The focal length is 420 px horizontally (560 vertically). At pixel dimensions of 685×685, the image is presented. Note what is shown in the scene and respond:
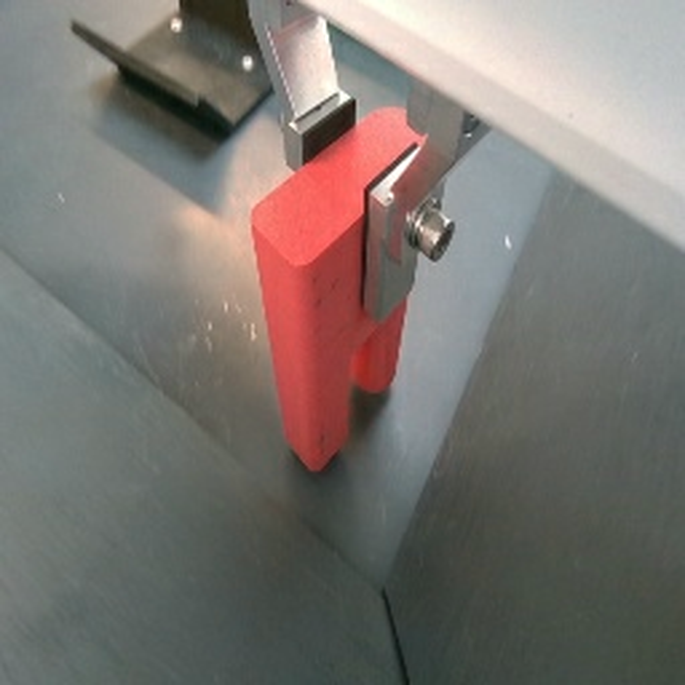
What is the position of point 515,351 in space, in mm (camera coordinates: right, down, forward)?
(87, 3, 201)

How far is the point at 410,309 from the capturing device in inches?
9.52

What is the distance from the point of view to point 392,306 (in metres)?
0.15

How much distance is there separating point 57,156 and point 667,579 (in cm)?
36.3

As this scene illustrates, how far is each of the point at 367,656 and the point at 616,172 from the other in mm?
132

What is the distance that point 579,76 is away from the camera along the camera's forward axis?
61mm

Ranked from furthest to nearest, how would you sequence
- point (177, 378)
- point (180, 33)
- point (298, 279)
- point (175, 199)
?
point (180, 33) → point (175, 199) → point (177, 378) → point (298, 279)

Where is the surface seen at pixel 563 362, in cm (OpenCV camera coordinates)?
(9.7, 0.6, 17.6)

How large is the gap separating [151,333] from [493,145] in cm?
25.6

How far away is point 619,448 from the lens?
137 millimetres

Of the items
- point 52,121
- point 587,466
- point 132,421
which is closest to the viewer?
point 587,466

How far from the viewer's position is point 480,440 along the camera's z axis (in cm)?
18.1

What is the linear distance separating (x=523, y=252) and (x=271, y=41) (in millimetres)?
186

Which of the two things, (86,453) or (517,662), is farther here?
(86,453)

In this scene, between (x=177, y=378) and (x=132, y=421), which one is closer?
(x=132, y=421)

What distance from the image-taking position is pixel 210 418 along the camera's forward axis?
20.9 centimetres

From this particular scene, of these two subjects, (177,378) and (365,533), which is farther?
(177,378)

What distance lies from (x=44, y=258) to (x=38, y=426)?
135 mm

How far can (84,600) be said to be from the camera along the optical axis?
4.47 inches

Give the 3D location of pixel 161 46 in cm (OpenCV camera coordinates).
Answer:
(-14.1, -18.1, 33.7)

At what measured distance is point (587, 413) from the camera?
153mm

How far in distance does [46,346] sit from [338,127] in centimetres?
15.1

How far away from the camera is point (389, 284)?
139mm
